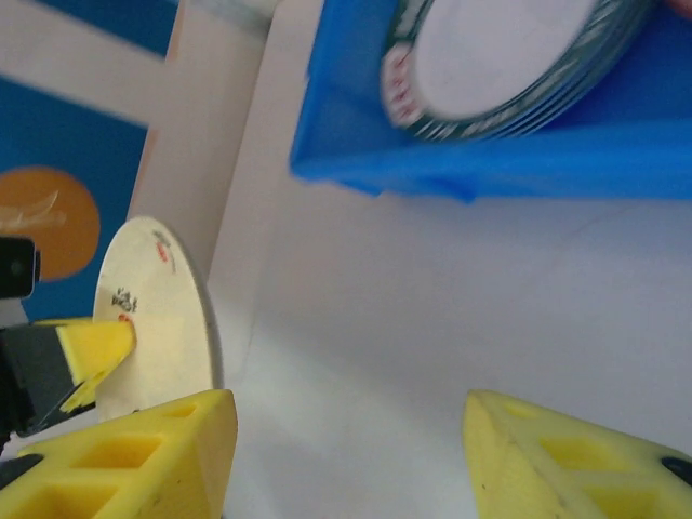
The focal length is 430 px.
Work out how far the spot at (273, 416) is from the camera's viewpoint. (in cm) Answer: 44.3 cm
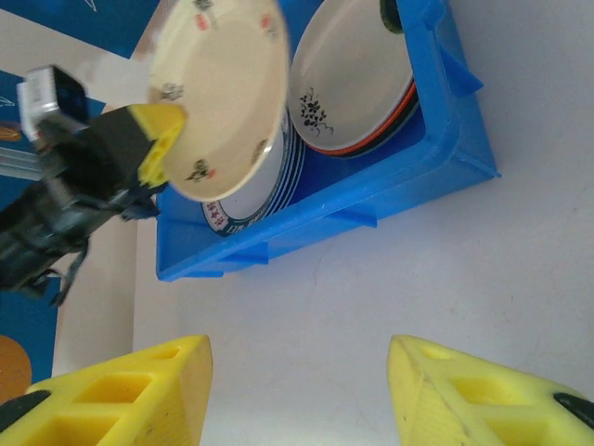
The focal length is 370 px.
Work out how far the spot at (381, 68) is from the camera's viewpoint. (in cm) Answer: 28.9 cm
